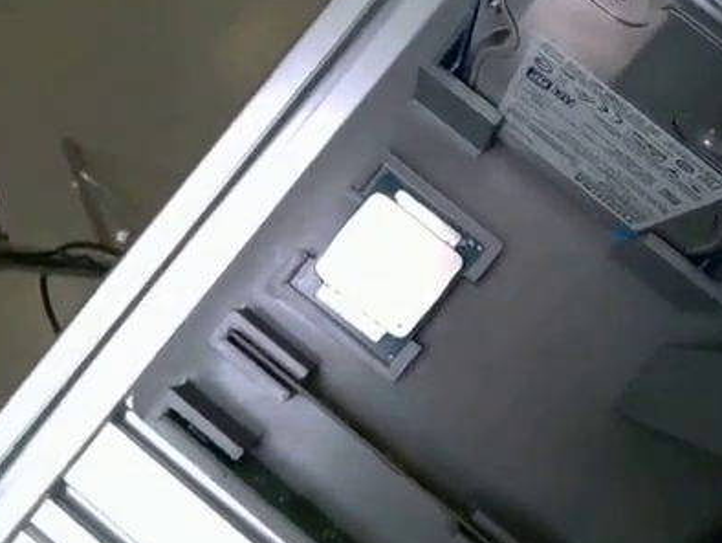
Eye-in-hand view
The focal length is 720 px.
The estimated distance from the ram at <391, 452> to the grey tray at <581, 410> is 7.2 centimetres.
From the viewpoint of this photo, the grey tray at <581, 410> is 26.4 centimetres away.
Going straight from the loose processor chip at <391, 266> to the hard drive at <655, 99> covers 11.6 centimetres.
